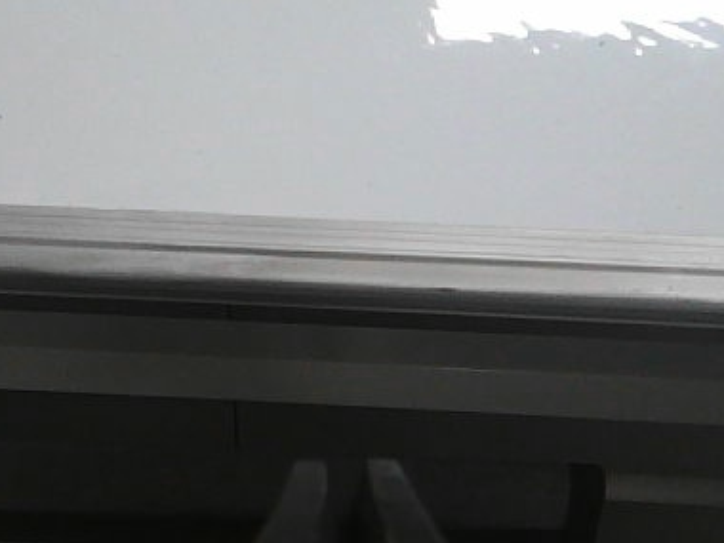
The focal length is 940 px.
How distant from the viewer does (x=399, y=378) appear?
23.2 cm

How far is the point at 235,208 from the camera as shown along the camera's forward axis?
0.782 feet

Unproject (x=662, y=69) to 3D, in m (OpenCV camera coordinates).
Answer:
(0.076, -0.051, 0.242)

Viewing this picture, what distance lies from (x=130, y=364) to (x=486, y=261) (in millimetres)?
93

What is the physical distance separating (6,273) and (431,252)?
0.105 metres

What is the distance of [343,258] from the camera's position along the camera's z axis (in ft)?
0.770

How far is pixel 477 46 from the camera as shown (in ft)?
0.800

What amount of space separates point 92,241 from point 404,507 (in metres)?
0.158

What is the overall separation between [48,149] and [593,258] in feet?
0.463

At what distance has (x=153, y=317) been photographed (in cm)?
22.9

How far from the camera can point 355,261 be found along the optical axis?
0.235 meters

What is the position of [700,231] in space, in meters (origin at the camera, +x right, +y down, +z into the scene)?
(0.083, -0.010, 0.234)

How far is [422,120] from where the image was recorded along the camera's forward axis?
0.241 meters

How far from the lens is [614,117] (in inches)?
9.43

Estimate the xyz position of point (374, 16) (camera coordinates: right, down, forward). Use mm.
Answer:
(3, -67, 246)

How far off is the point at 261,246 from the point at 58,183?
5.6 centimetres

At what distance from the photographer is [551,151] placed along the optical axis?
0.238 metres

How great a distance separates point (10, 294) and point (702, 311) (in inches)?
6.66
